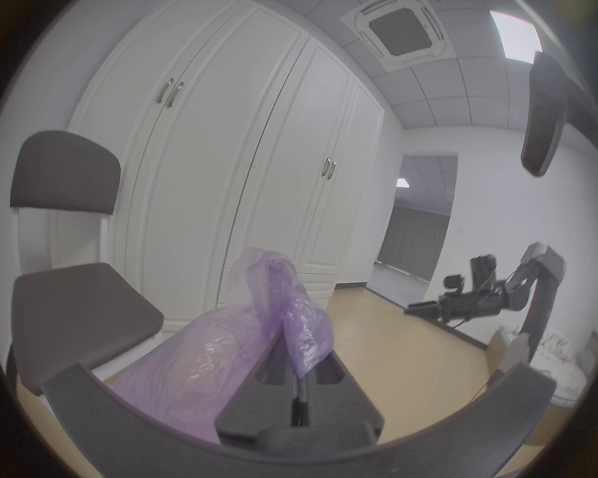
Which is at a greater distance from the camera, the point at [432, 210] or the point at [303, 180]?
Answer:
point at [432, 210]
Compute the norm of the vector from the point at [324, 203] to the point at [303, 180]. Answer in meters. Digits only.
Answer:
0.19
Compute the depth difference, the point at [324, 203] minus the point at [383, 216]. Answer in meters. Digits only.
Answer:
-1.51
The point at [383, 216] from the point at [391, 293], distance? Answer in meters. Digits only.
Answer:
1.51
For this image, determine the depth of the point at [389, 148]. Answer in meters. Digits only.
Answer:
2.07
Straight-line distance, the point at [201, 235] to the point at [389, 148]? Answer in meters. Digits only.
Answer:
2.71
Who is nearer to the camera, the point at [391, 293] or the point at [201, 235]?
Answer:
point at [201, 235]
